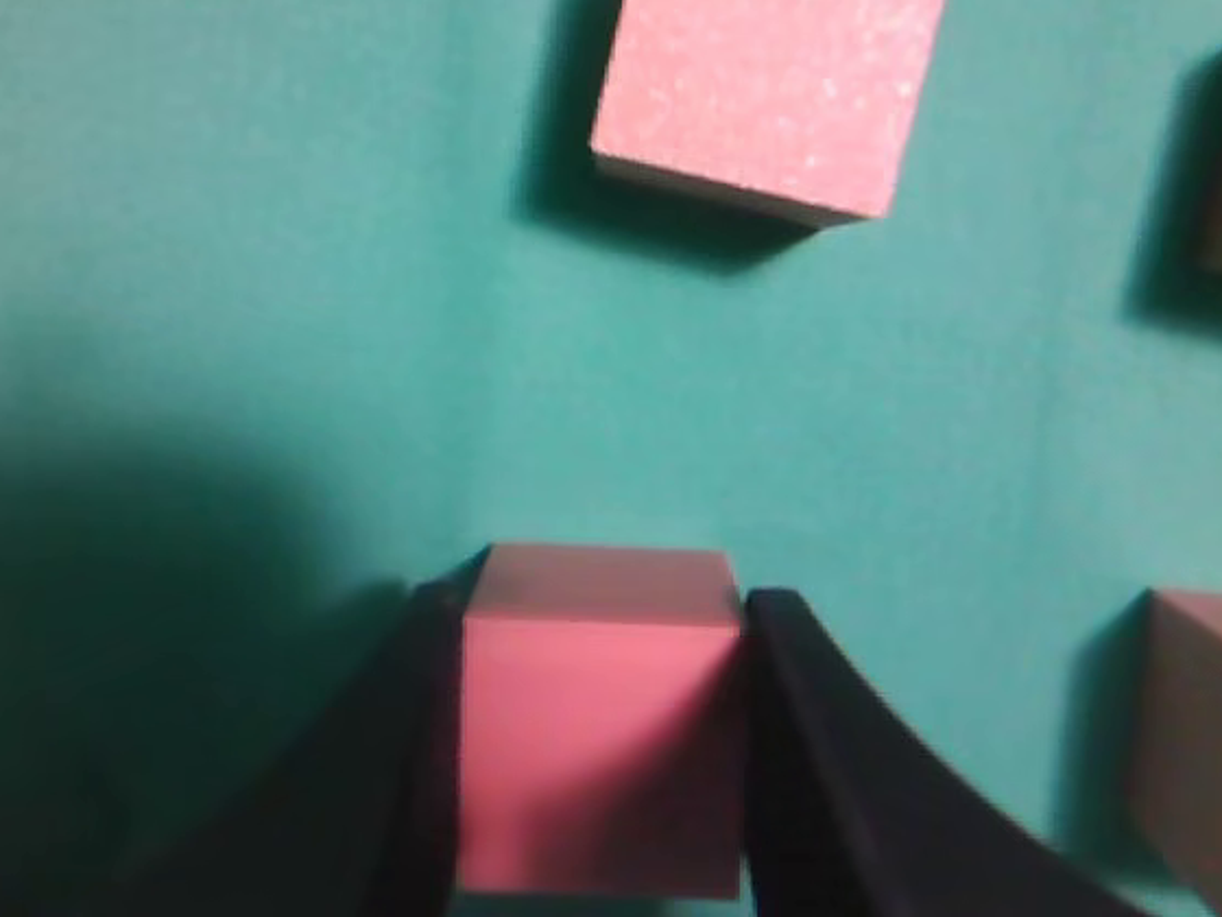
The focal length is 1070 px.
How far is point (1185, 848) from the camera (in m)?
0.125
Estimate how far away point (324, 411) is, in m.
0.137
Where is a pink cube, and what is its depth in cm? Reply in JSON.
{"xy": [601, 736], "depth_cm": 11.0}
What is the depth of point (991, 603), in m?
0.139
